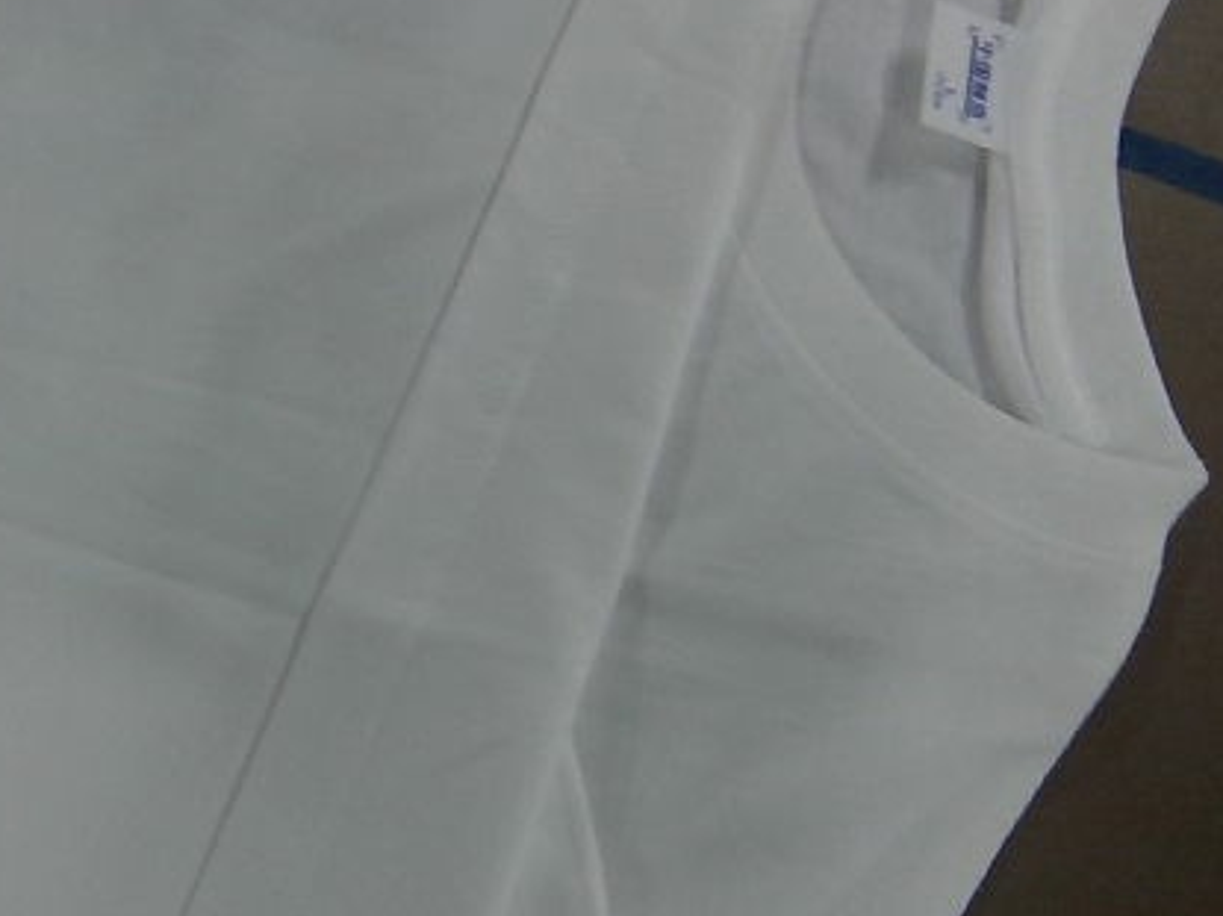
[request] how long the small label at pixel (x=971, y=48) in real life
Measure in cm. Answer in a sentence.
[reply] At full length, the small label at pixel (x=971, y=48) measures close to 3 cm.
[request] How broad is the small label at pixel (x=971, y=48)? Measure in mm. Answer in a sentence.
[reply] The width across the small label at pixel (x=971, y=48) works out to 19 mm.
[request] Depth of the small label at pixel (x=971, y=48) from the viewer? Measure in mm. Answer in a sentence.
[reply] In this image, the depth of the small label at pixel (x=971, y=48) is roughly 310 mm.
